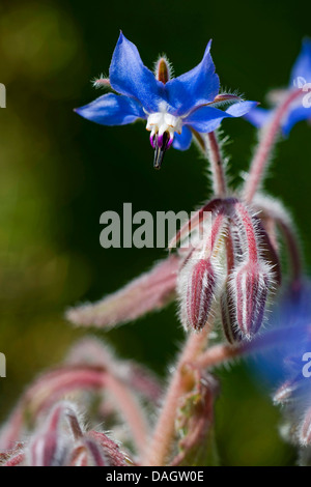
Edge to edge, how wide is the reddish stem at <266, 147> (cm)? Number only. Answer: 0.2
